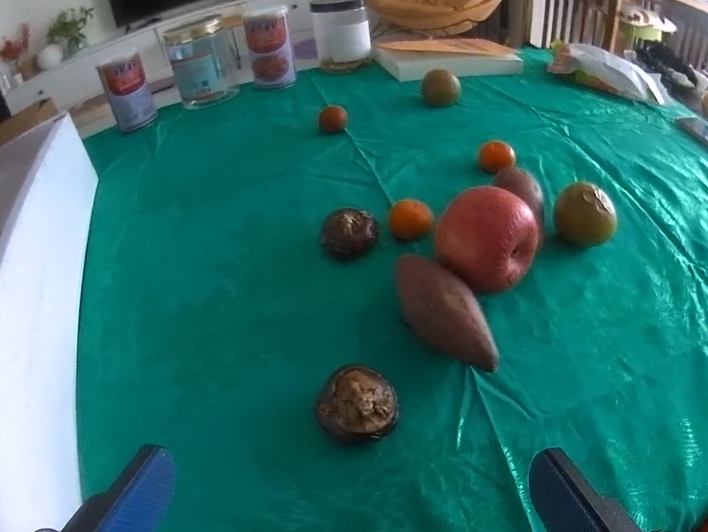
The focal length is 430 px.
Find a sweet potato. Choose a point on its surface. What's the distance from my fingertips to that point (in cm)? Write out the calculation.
Where the fingertips would meet: pixel (349, 438), depth ≈ 13.1 cm
Sweet potato: pixel (446, 312), depth ≈ 22.8 cm
Ahead = object depth - fingertip depth = 22.8 - 13.1 = 9.7 cm
Right of the fingertips ≈ 5.2 cm
Down from the fingertips ≈ -4.3 cm
Total distance = √(ahead² + right² + down²) = √(9.7² + 5.2² + (-4.3)²) = 11.8 cm
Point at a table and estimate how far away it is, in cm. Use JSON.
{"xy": [287, 527], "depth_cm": 19.5}
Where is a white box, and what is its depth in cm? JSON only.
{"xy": [10, 256], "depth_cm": 20.3}
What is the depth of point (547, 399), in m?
0.225
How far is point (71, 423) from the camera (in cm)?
23.0
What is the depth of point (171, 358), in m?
0.265
